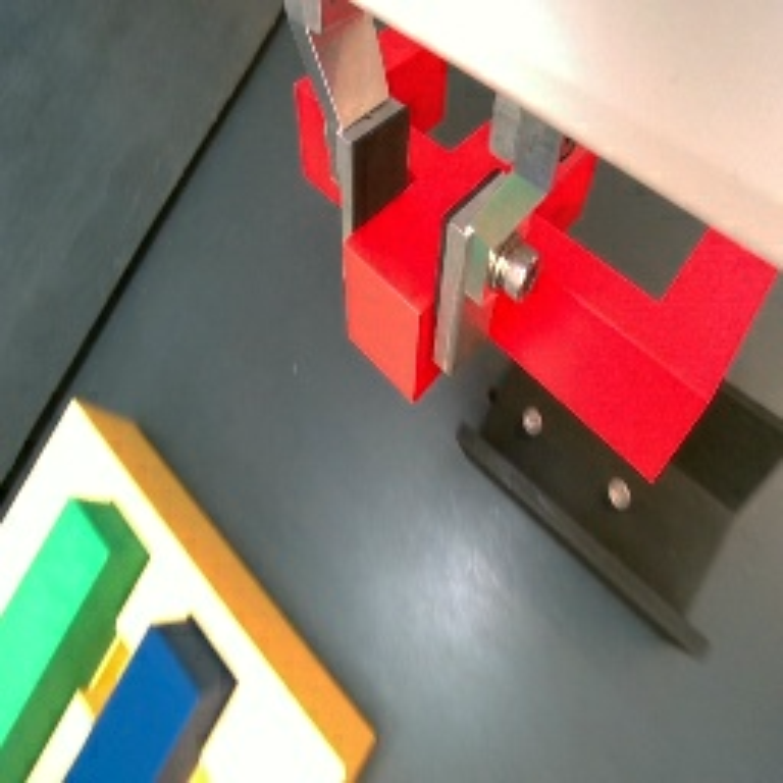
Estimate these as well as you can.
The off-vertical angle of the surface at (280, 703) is 87 degrees.
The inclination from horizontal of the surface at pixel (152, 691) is 0 degrees.
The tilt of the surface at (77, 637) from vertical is 2 degrees.
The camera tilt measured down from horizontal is 69 degrees.
